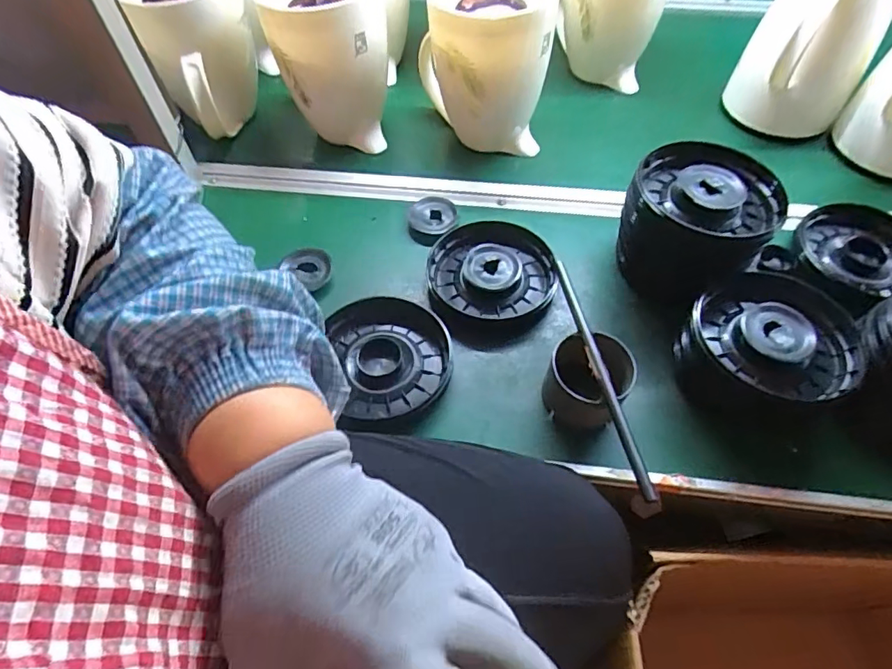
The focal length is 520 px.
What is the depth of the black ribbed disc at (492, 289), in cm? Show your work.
Edges: (426, 282), (558, 282)
True size: about 14.3 cm
Size in pixels = 558 - 426 = 132 px
Depth = focal length * true size / size in pixels = 520 * 14.3 / 132 = 56.3 cm
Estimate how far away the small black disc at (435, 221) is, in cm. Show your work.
Edges: (407, 220), (457, 220)
True size: about 6.0 cm
Size in pixels = 457 - 407 = 50 px
Depth = focal length * true size / size in pixels = 520 * 6.0 / 50 = 62.4 cm
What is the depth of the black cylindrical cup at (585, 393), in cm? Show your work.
Edges: (594, 332), (593, 430)
True size: about 9.1 cm
Size in pixels = sqrt((594 - 593)^2 + (430 - 332)^2) = 98 px
Depth = focal length * true size / size in pixels = 520 * 9.1 / 98 = 48.3 cm
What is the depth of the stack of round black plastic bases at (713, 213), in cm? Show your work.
Edges: (620, 218), (786, 218)
True size: about 17.2 cm
Size in pixels = 786 - 620 = 166 px
Depth = focal length * true size / size in pixels = 520 * 17.2 / 166 = 53.9 cm
